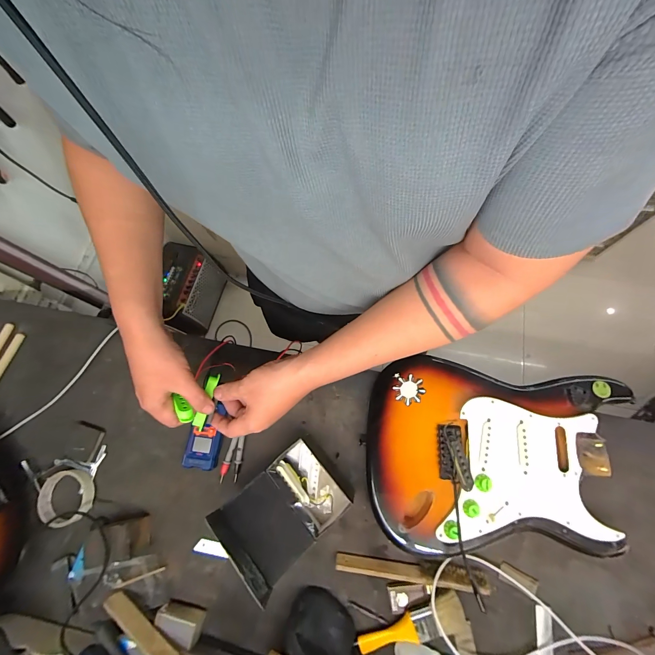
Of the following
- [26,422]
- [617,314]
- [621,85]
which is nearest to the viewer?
[621,85]

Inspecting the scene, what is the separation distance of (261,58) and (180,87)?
6.1 cm

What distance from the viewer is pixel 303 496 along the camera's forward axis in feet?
1.610

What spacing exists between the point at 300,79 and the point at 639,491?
31.94 inches

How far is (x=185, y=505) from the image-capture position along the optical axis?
0.532 meters

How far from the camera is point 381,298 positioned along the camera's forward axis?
0.375 meters

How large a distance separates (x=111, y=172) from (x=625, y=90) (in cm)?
45.2

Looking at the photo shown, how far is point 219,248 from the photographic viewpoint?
1.284 m

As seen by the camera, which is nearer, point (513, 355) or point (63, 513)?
point (63, 513)

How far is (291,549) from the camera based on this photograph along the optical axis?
44.8cm

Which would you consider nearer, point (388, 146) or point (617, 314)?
point (388, 146)

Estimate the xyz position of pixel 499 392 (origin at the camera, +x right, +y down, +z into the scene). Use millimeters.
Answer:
(293, 111, 520)

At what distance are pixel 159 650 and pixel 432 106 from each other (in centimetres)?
67.3

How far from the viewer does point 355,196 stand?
0.240m

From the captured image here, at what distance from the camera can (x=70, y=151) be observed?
35.5 centimetres

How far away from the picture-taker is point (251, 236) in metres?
0.310

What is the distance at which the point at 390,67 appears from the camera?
0.507ft

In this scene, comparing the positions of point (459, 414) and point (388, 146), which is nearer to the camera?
point (388, 146)

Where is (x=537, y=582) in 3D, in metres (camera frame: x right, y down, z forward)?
(0.326, 0.396, 0.476)

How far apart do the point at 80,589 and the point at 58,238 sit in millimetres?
818

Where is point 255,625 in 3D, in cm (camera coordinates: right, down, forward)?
(-11.0, 45.7, 46.8)

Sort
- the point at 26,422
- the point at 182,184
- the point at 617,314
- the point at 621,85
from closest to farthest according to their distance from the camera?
the point at 621,85
the point at 182,184
the point at 26,422
the point at 617,314

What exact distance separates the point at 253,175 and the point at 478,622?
0.682 m
